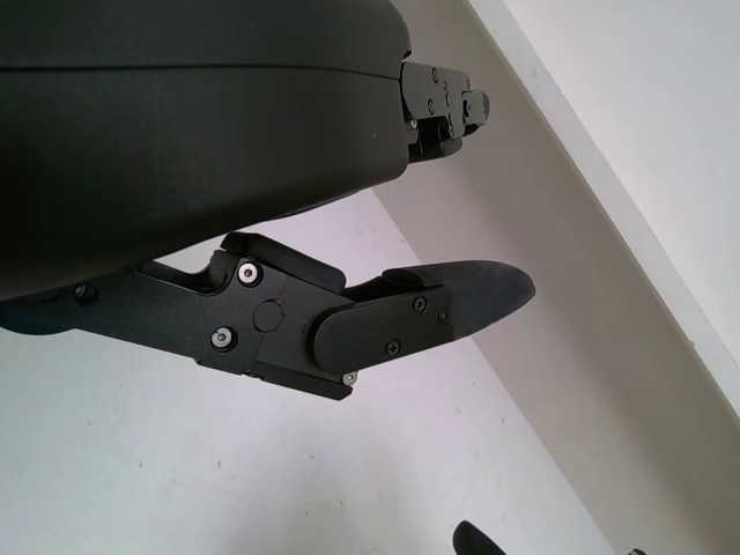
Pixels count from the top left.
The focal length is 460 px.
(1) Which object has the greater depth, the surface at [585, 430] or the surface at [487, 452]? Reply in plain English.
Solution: Between the surface at [585, 430] and the surface at [487, 452], the more distant from the lens is the surface at [585, 430].
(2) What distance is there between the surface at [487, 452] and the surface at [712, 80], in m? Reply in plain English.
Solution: The real-world distance between the surface at [487, 452] and the surface at [712, 80] is approximately 0.608m.
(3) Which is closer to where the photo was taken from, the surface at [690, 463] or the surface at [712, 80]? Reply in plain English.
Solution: Checking the surface at [690, 463] against the surface at [712, 80], the one with less depth is the surface at [712, 80].
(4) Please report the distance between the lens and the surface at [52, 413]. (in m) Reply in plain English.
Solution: The image puts the surface at [52, 413] at a depth of 0.202m.
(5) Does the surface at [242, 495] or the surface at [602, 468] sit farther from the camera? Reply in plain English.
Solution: Ranking the surface at [242, 495] and the surface at [602, 468] by depth, the farther comes out as the surface at [602, 468].
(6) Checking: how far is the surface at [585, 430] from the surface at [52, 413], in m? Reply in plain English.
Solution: The actual distance between the surface at [585, 430] and the surface at [52, 413] is close to 0.735m.
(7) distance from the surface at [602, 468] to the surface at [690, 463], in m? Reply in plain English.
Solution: In the real scene, the surface at [602, 468] and the surface at [690, 463] are separated by 0.166m, point to point.
